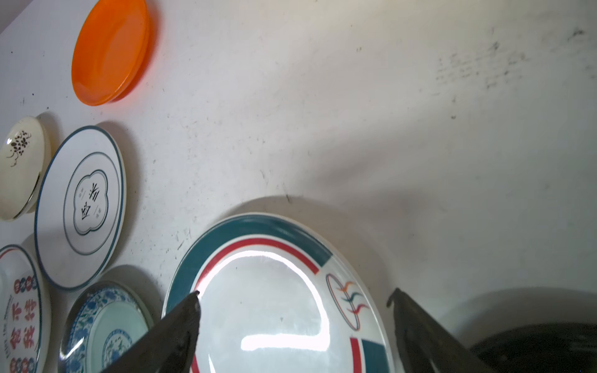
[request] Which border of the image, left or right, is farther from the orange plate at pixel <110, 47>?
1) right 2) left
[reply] 1)
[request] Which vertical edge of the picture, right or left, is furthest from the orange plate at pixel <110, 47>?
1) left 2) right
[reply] 2)
